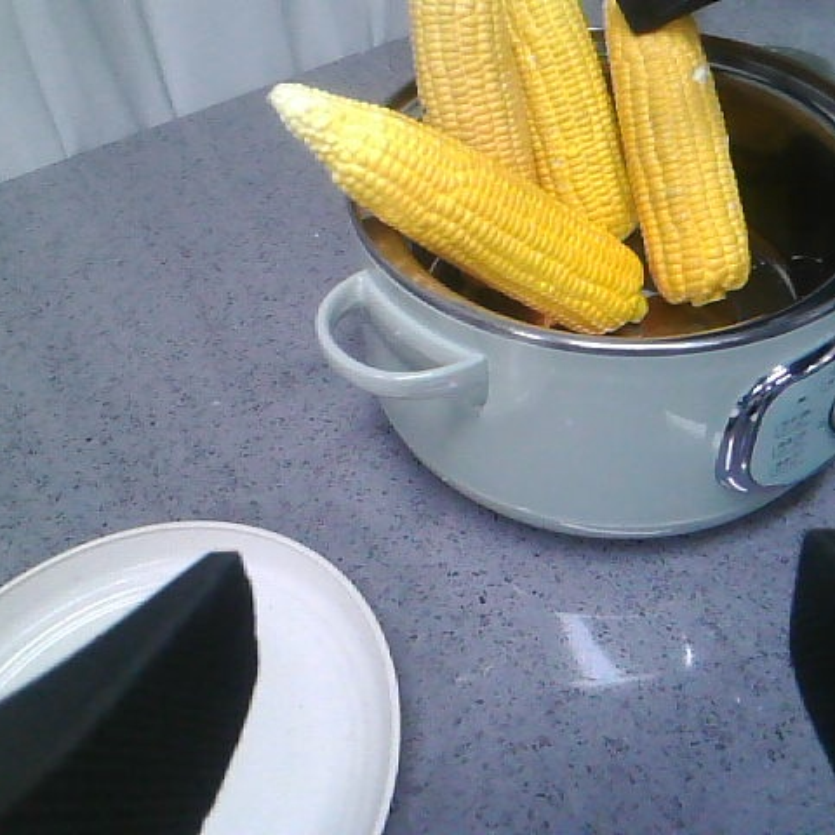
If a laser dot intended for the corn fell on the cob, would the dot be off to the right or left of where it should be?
Left.
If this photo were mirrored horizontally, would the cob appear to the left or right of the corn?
Right.
